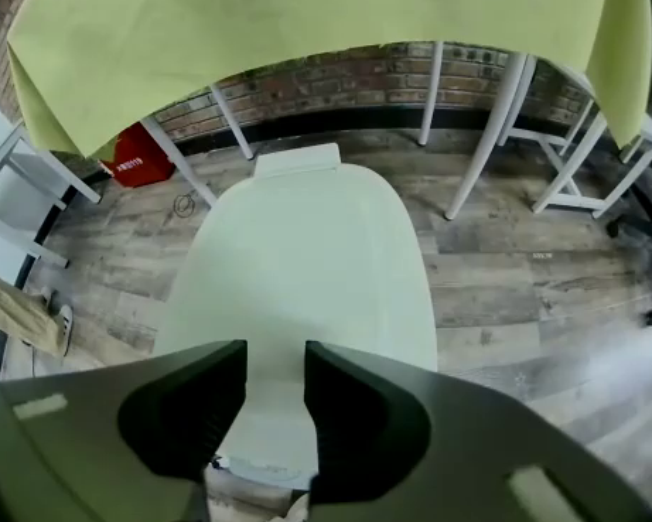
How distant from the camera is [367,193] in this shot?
19.0cm

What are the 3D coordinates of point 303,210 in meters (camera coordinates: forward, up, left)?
(0.188, 0.046, 0.020)

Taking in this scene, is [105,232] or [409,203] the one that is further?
[105,232]

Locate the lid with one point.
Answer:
(300,266)

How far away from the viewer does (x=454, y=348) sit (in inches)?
18.89

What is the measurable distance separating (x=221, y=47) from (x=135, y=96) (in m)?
0.141

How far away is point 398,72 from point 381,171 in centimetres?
38.5

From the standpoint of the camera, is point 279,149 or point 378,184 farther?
point 279,149

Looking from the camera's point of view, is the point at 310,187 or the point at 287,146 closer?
the point at 310,187

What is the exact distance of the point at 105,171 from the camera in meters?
0.947

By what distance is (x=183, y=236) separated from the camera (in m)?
0.689

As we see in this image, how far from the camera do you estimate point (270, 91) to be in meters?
0.669

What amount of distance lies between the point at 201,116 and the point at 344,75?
2.112 ft

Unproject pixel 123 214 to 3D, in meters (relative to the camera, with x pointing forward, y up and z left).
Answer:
(0.799, 0.231, 1.058)

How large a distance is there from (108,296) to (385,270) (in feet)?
3.475

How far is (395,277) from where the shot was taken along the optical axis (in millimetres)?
158

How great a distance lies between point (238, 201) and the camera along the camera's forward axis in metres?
0.203

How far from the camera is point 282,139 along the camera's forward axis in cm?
84.7
